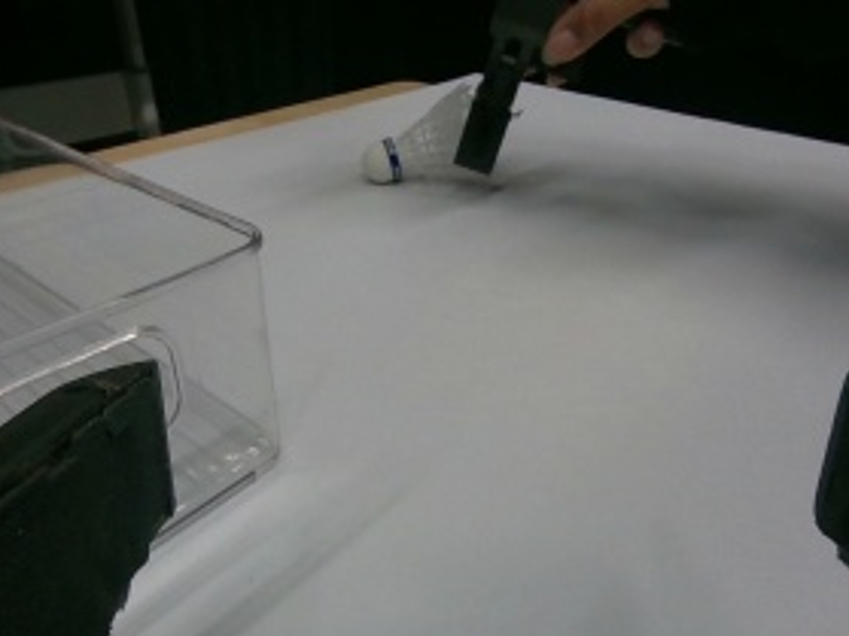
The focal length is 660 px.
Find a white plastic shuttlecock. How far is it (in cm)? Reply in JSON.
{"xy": [412, 156], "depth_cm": 43.9}
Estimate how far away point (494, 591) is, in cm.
17.9
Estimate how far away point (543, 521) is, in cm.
20.0
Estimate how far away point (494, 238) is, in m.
0.367
